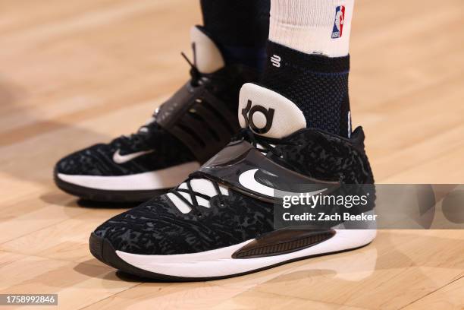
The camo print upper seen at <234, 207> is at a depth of 4.8 feet.
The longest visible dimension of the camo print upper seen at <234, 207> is 0.9 feet.
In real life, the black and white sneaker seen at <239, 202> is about 1.0 feet long.
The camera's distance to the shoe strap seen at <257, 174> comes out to 4.8 feet.
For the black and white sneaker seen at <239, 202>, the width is 0.4 feet.
